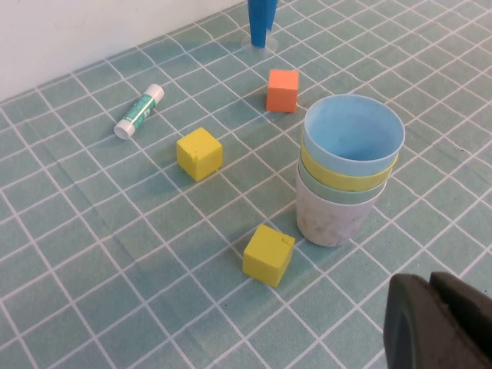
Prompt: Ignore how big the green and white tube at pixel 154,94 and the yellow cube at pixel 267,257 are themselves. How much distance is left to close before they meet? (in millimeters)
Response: 196mm

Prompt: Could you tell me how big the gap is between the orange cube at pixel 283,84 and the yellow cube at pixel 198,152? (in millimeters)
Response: 105mm

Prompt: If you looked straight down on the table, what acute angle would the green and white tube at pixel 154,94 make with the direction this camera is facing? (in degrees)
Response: 22°

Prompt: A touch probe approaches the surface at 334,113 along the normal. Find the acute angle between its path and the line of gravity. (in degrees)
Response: 75°

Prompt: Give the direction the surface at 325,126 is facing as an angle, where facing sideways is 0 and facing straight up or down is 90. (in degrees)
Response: 18°

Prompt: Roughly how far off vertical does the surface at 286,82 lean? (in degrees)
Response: 88°

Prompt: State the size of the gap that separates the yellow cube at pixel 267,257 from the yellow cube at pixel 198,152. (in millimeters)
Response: 100mm

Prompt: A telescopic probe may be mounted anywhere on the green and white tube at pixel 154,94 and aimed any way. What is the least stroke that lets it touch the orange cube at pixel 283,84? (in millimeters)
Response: 125mm

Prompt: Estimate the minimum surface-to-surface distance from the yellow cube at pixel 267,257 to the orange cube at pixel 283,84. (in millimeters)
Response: 196mm

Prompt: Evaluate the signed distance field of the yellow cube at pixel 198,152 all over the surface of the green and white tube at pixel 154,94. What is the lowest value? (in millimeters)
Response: 67mm

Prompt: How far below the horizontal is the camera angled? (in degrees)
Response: 50°

